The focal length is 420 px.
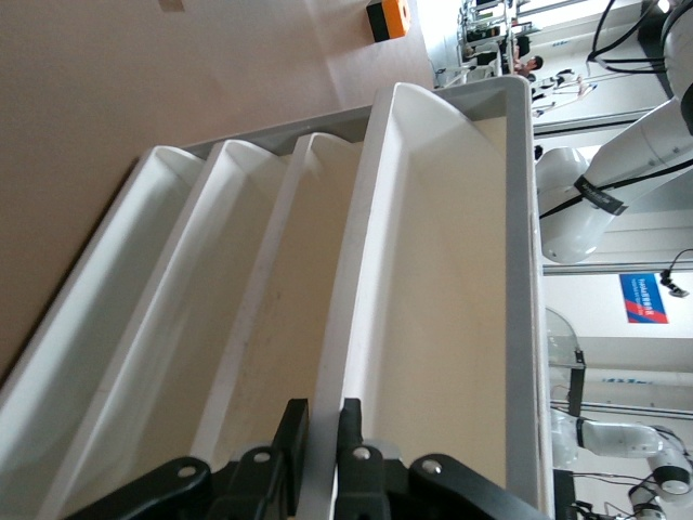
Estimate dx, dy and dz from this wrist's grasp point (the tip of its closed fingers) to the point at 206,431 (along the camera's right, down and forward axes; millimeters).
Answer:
(-52, 11, 18)

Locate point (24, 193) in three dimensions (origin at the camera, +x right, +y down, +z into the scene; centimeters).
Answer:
(-20.4, -4.5, 26.1)

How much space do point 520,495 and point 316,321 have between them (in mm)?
127

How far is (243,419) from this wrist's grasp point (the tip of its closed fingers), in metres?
0.046

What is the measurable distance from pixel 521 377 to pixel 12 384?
0.876 feet

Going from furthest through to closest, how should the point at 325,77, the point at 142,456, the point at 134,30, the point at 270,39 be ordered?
1. the point at 325,77
2. the point at 270,39
3. the point at 134,30
4. the point at 142,456

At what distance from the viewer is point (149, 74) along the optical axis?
1.158 ft

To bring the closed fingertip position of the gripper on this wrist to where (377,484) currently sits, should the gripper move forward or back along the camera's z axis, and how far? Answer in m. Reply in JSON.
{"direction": "back", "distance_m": 0.063}

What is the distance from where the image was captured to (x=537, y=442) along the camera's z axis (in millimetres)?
136

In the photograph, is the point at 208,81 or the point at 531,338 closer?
the point at 531,338

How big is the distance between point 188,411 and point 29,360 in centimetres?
10.0

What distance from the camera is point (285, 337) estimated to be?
21.6 centimetres

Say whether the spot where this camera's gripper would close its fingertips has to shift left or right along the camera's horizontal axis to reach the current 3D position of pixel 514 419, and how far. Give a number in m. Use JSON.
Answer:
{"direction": "right", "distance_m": 0.067}

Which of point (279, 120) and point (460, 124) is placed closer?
point (460, 124)

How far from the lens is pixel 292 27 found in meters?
0.571

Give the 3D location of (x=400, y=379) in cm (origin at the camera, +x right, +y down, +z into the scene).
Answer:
(2.4, 5.6, 20.3)

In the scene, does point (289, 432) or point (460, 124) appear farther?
point (460, 124)

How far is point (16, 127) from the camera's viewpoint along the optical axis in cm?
26.0

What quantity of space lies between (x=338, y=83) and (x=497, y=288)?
57.2cm

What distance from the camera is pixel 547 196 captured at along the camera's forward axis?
0.803m

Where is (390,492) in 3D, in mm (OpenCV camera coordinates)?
(10, 59, 107)

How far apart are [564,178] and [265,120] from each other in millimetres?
576

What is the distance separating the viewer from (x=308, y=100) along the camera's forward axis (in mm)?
600

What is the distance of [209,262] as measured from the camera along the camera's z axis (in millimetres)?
261

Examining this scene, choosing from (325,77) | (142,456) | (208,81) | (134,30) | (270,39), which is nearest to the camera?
(142,456)

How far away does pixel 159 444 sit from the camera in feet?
0.722

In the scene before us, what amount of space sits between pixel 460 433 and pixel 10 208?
0.961 ft
